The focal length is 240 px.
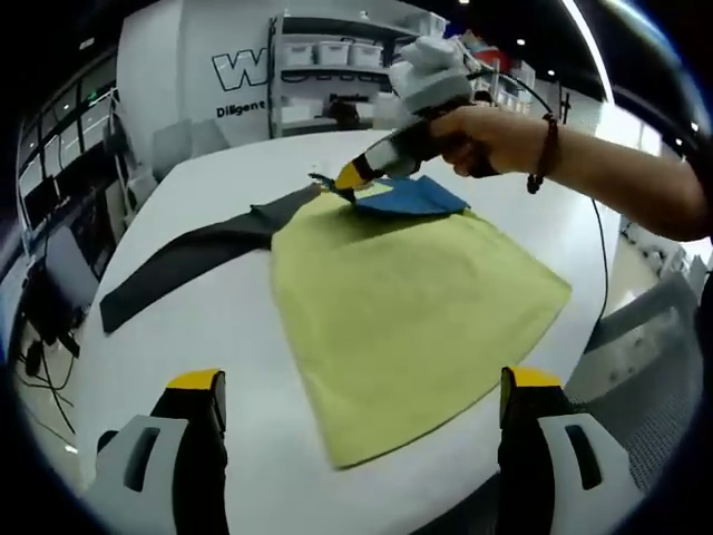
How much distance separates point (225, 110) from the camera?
5.710 feet

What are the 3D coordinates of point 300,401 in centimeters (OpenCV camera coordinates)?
(-4.6, 10.1, 15.3)

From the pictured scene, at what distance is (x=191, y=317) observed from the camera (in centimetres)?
20.0

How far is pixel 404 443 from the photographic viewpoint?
0.430ft

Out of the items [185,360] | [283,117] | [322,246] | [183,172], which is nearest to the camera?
[185,360]

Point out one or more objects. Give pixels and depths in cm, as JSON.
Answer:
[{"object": "white table", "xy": [223, 334], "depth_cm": 19.0}, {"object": "yellow cloth garment", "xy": [412, 301], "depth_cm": 23.5}]

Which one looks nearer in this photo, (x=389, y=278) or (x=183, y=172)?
(x=389, y=278)

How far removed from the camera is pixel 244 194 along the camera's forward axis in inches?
16.76

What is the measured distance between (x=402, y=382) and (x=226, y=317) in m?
0.177

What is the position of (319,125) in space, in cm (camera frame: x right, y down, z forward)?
(-41.1, -136.6, 196.4)

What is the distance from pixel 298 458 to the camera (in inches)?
4.68

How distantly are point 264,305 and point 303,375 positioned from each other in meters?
0.086

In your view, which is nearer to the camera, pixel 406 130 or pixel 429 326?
pixel 406 130

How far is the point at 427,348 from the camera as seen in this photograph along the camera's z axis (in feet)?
0.634

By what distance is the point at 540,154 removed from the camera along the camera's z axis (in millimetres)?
135

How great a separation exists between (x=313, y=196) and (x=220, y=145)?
72.15 inches

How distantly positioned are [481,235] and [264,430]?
14.80 inches

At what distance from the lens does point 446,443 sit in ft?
0.423
